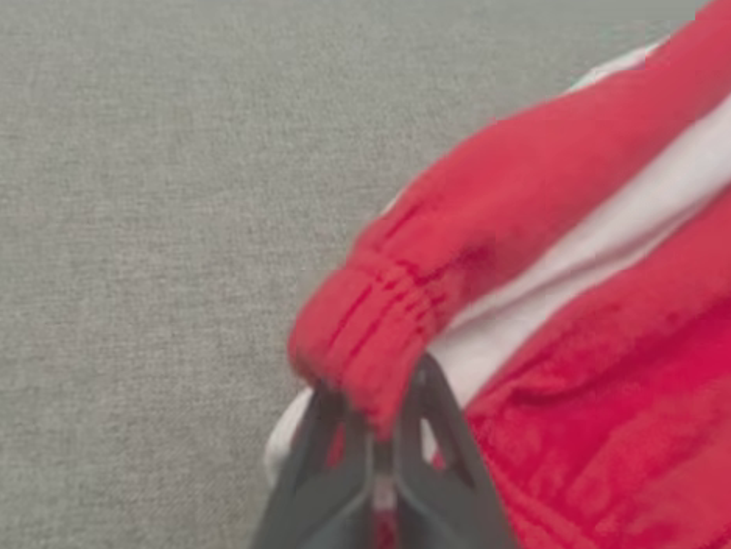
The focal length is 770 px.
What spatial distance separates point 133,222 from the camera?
7.34 inches

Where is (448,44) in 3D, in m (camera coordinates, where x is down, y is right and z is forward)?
(-0.082, 0.029, 0.273)

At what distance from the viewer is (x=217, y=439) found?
14.6 cm

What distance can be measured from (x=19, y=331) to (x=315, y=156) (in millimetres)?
89

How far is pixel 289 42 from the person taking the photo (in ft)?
0.873

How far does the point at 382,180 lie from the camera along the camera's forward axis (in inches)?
8.14

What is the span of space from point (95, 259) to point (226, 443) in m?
0.058

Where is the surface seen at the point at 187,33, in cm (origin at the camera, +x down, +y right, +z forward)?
(-8.2, -6.1, 26.4)

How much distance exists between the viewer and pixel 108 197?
0.193 m

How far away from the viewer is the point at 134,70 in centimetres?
24.0

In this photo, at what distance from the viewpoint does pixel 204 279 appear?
0.575 ft

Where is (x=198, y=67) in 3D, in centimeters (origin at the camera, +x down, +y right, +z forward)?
(-6.5, -5.3, 24.5)

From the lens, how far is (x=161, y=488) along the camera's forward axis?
0.139 metres

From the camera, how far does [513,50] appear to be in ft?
0.904

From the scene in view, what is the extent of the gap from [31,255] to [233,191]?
0.050 meters
